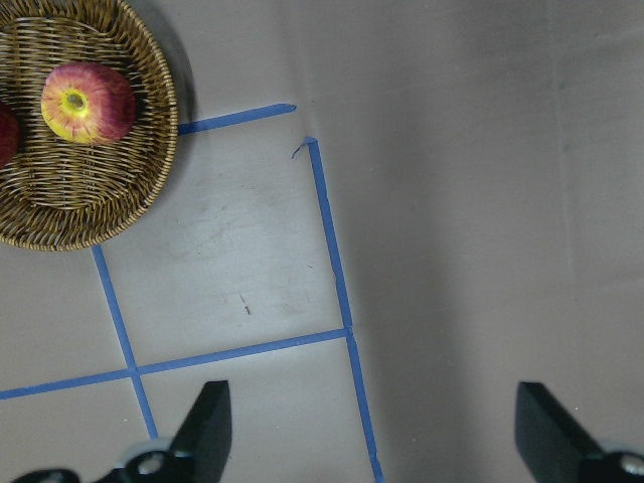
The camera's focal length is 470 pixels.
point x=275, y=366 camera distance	0.516 metres.
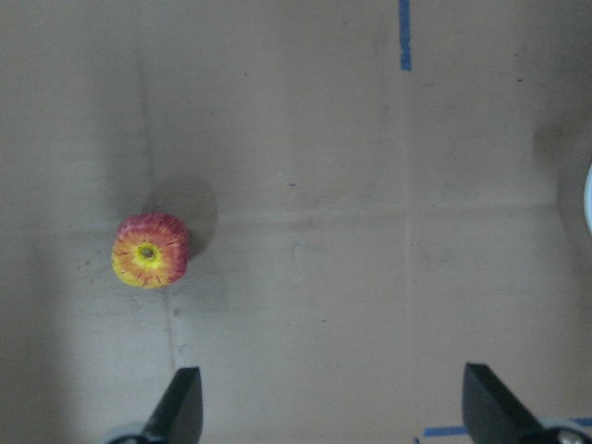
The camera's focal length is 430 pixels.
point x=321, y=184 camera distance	0.419 metres.
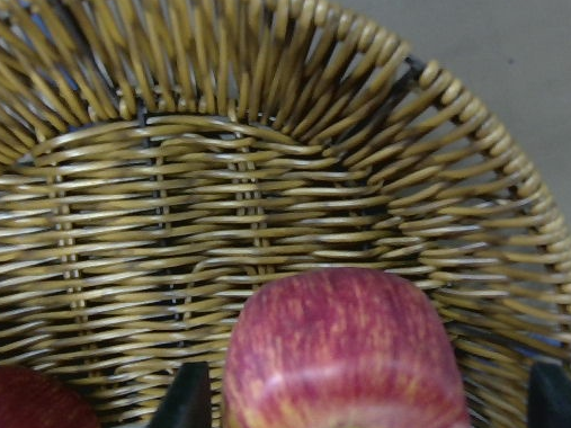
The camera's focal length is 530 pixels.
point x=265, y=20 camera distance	0.138 metres.
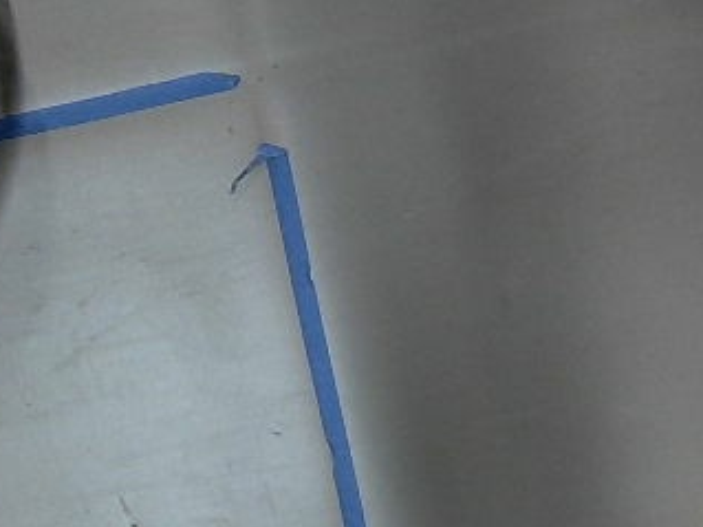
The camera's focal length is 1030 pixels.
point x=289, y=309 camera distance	0.464 metres.
